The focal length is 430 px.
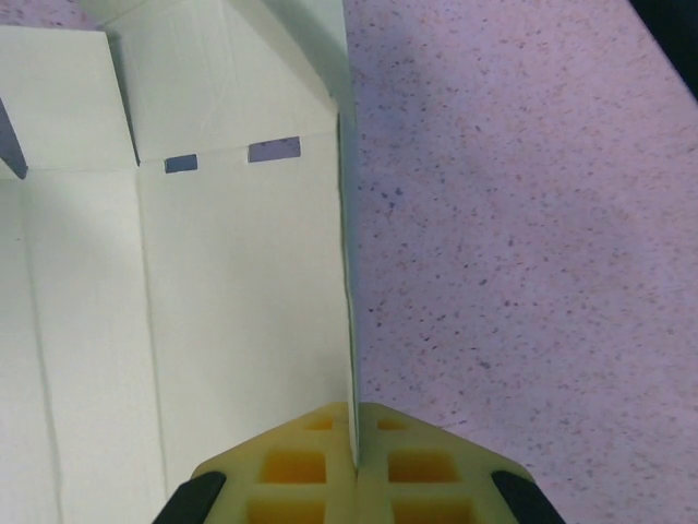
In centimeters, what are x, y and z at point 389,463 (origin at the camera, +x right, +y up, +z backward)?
(0.6, -3.2, -7.0)

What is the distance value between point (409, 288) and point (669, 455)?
0.22 meters

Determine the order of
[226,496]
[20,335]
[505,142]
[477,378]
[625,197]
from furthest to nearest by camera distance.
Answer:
1. [625,197]
2. [505,142]
3. [477,378]
4. [20,335]
5. [226,496]

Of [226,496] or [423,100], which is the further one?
[423,100]

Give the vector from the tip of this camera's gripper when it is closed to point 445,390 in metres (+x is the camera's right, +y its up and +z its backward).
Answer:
(0.050, -0.033, -0.139)

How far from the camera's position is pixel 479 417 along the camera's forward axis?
23.8 cm

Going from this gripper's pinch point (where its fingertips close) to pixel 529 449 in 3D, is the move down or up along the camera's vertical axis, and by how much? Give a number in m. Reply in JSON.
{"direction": "down", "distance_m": 0.072}

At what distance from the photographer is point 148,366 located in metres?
0.17

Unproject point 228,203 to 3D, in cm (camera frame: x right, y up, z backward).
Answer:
(-4.5, 2.3, -15.8)

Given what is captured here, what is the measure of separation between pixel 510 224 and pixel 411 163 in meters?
0.07

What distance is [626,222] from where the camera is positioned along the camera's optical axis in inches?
11.55

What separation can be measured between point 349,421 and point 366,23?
0.756ft

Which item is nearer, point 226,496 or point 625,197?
point 226,496

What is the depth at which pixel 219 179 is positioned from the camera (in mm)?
158

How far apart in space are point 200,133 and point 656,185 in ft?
1.04

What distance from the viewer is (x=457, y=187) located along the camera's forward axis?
0.25m

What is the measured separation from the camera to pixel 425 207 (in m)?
0.24

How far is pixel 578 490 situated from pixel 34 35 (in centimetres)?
33.6

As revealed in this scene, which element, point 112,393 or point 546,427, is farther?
point 546,427

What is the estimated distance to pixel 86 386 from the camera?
6.46 inches

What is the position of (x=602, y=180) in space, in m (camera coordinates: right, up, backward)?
(0.172, 0.059, -0.289)

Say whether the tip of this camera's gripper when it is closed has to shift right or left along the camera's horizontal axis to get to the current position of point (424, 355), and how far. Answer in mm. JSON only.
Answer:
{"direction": "right", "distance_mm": 39}

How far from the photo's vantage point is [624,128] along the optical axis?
0.30m

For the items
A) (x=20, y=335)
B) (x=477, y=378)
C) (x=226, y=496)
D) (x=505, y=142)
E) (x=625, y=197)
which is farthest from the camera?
(x=625, y=197)

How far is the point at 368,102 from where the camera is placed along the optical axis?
0.23 metres

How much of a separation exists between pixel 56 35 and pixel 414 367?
0.658 feet

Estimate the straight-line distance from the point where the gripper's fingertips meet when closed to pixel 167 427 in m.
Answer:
0.11
